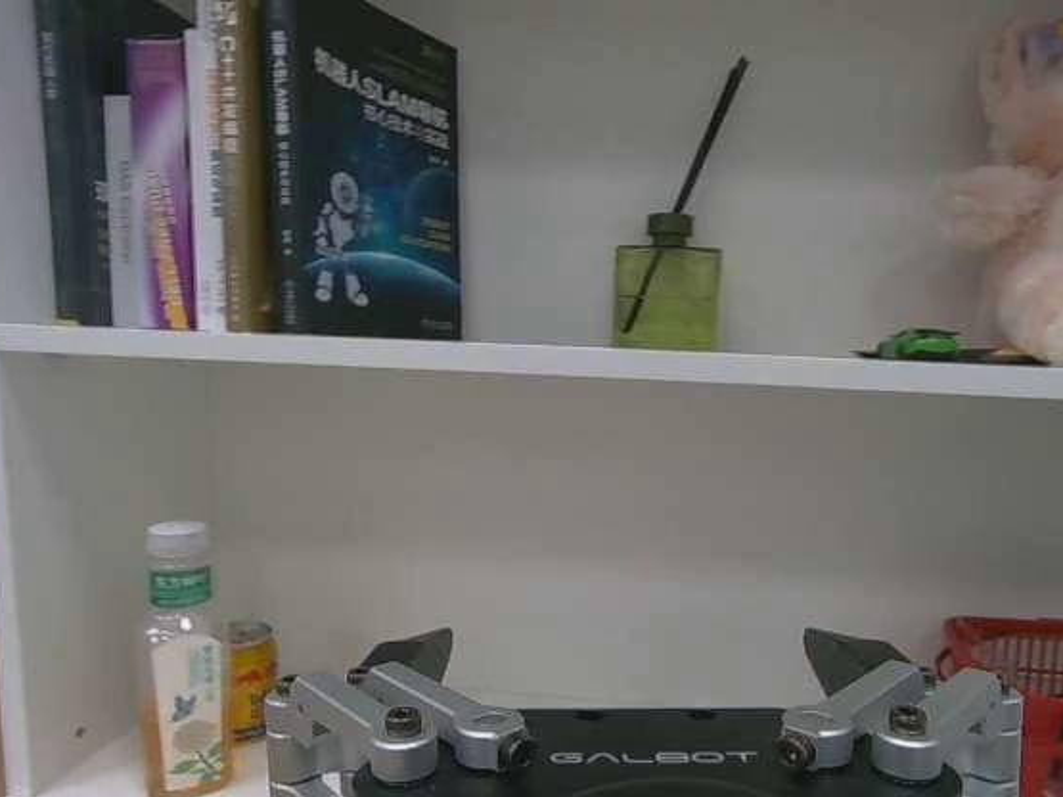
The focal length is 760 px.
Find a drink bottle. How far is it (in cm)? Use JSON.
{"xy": [182, 663], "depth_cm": 52.0}
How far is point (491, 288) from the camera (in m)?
0.668
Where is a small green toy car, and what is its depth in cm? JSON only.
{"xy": [916, 345], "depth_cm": 50.0}
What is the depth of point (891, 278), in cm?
64.0
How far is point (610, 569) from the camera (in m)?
0.703
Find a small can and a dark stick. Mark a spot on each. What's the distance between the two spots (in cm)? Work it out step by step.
Small can: pixel (251, 679), depth ≈ 60.4 cm
Dark stick: pixel (711, 136), depth ≈ 61.6 cm
Offset in the image plane ≈ 57.8 cm
Depth offset = 61.6 - 60.4 = 1.2 cm
Distance = sqrt(offset in the image plane^2 + depth offset^2) = sqrt(57.8^2 + 1.2^2) = 57.8 cm
